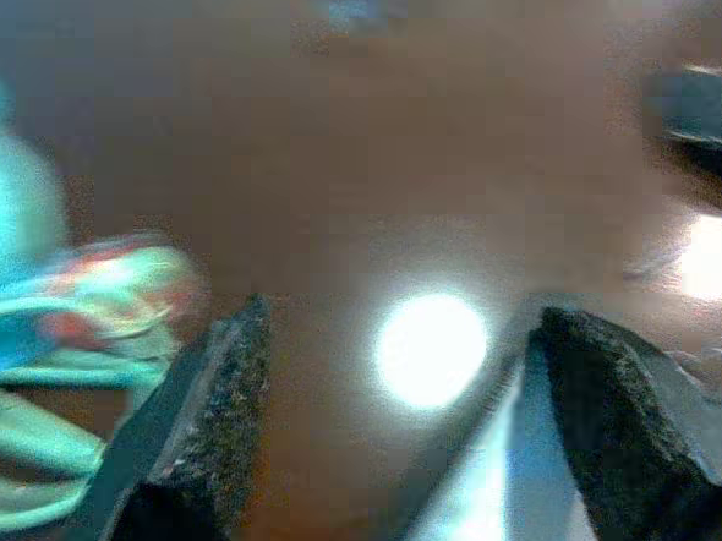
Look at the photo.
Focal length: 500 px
I want to know how far the spot at pixel (9, 480) is from the spot at pixel (262, 244).
(a) 14.5 cm
(b) 6.9 cm
Answer: b
I want to know how far the spot at pixel (447, 294) is from the spot at pixel (45, 236).
(a) 20.0 cm
(b) 9.5 cm
(c) 42.5 cm
Answer: b
I want to know how far the spot at pixel (120, 488) is from the spot at pixel (684, 261).
(a) 14.0 cm
(b) 26.5 cm
Answer: a
